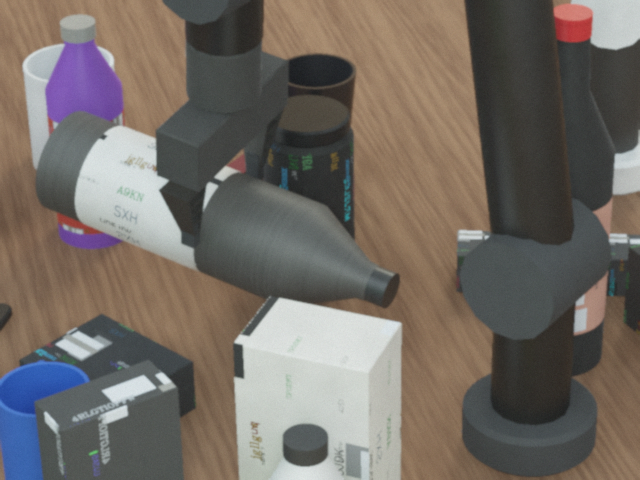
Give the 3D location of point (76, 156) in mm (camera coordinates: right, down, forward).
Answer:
(-199, -68, 1610)

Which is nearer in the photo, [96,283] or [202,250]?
[202,250]

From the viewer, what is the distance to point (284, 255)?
1.538 m

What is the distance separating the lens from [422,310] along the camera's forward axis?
1.661m

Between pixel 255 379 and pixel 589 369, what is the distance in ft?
1.181

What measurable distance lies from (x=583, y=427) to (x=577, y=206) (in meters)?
0.167

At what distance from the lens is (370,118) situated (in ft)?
6.439

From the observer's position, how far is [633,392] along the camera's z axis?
5.098ft

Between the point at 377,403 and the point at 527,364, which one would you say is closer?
the point at 377,403

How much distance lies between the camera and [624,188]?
1814mm

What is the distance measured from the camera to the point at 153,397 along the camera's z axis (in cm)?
127.4

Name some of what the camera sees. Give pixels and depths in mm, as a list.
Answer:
- bottle (235, 222): 1555 mm

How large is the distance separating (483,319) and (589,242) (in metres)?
0.094

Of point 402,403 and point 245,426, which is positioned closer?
point 245,426

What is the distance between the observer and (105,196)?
1599 millimetres

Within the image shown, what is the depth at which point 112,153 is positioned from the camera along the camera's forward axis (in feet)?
5.262

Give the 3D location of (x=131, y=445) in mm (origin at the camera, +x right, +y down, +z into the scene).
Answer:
(-123, 134, 1281)

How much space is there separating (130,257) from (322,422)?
462mm
